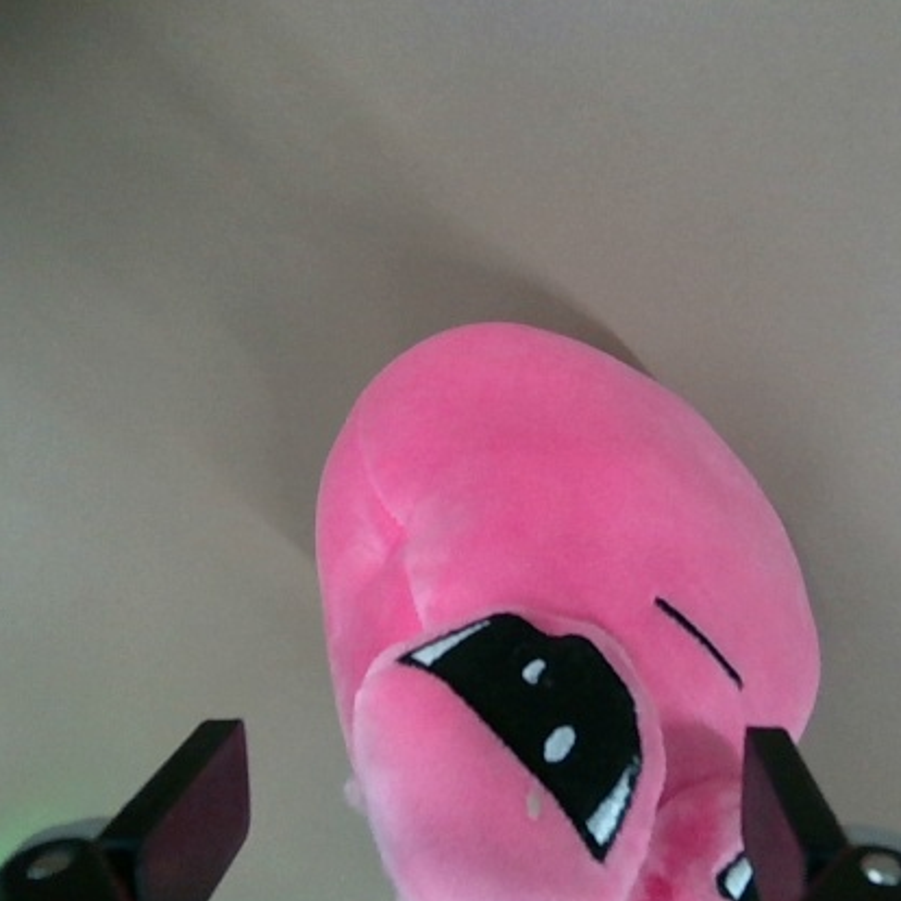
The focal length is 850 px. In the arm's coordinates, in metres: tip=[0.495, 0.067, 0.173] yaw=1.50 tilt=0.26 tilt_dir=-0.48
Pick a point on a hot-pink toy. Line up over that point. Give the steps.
Hot-pink toy: pixel (566, 612)
Spot straight below the gripper: (504, 743)
Gap right in the picture ≈ 0.010 m
Gap up in the picture ≈ 0.010 m
Picture right, in the arm's axes = (cos(yaw), sin(yaw)) = (cos(1.50), sin(1.50)) = (0.071, 0.997)
Picture up, in the arm's axes = (-sin(yaw), cos(yaw)) = (-0.997, 0.071)
Move = gap right · picture right + gap up · picture up = 0.010 · (0.071, 0.997) + 0.010 · (-0.997, 0.071) = (-0.009, 0.011) m
New position = tip + move = (0.495, 0.067) + (-0.009, 0.011) = (0.486, 0.078) m
Length of the move = √((-0.009)² + 0.011²) = 0.014 m
Lined up before the move (within 0.02 m)? 0.014 < 0.02, so yes
